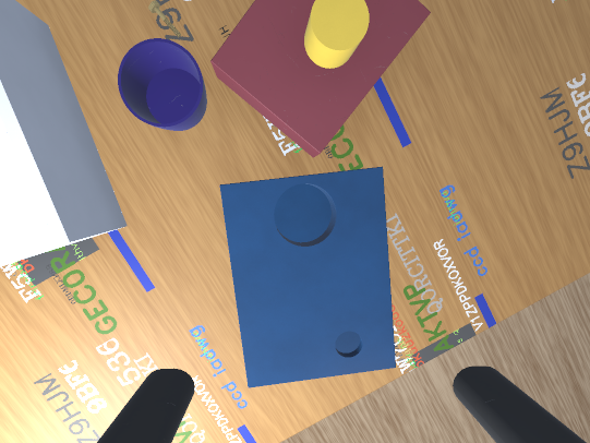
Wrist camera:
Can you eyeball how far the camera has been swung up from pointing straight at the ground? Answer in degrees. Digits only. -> 7
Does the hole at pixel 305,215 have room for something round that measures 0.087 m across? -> no
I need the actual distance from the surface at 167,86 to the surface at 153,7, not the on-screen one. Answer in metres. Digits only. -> 0.063
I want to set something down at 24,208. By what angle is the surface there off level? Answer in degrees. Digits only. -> 0
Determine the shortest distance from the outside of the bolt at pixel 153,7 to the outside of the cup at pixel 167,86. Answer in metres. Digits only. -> 0.024
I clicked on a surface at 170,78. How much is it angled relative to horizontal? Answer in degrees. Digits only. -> 0
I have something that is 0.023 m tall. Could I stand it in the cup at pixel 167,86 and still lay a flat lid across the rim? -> yes
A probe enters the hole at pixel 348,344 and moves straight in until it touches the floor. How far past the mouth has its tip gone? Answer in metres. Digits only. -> 0.008
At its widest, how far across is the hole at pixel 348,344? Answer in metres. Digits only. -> 0.023
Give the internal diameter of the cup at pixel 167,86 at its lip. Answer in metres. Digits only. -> 0.059
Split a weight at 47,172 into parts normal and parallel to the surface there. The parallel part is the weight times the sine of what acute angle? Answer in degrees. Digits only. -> 90
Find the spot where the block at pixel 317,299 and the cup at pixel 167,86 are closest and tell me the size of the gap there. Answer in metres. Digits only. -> 0.055
